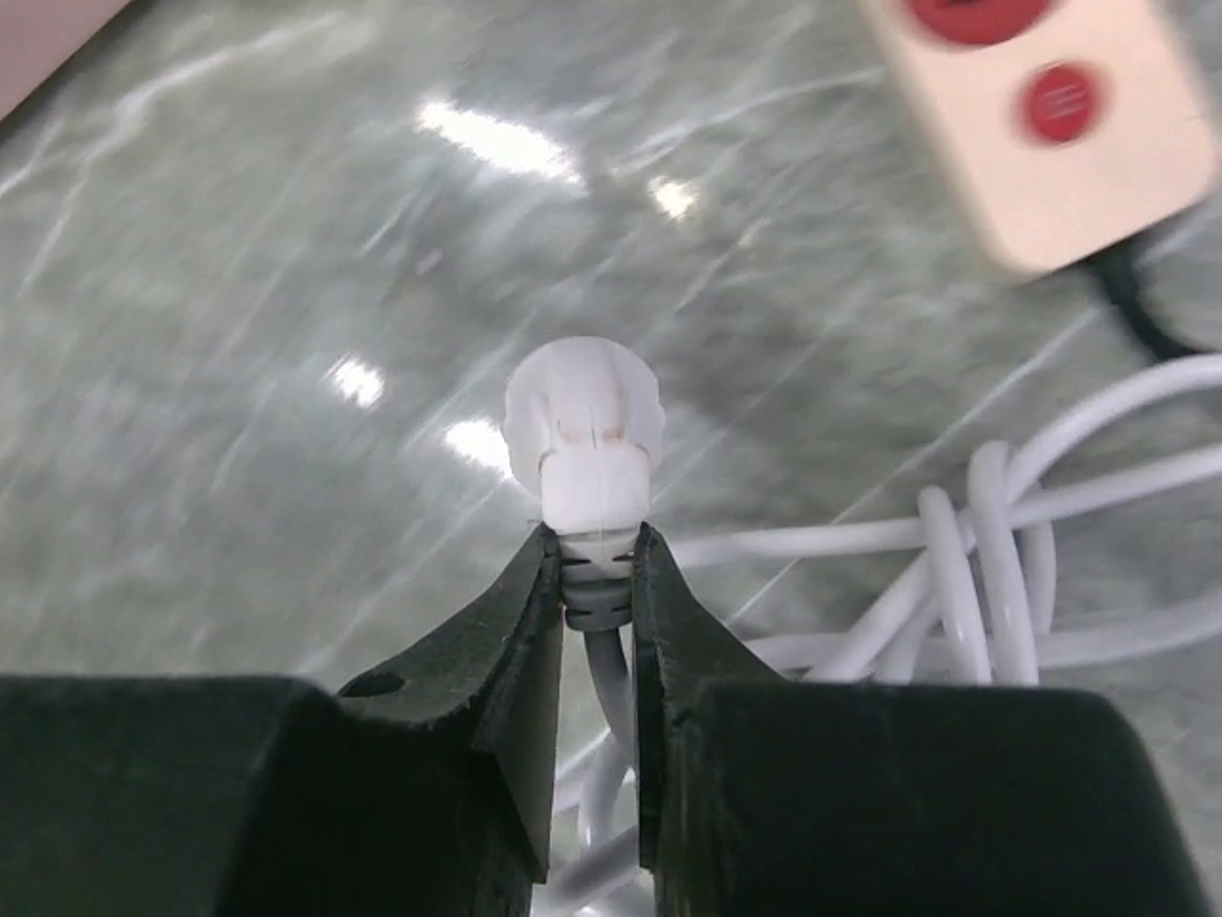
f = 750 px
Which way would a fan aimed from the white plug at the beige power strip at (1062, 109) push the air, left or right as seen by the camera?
Right.
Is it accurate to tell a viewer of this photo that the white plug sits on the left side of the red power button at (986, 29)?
Yes.
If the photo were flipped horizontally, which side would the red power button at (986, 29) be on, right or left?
Left.
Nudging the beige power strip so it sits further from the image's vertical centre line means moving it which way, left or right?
Right.
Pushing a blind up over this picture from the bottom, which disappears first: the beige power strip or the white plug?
The white plug.
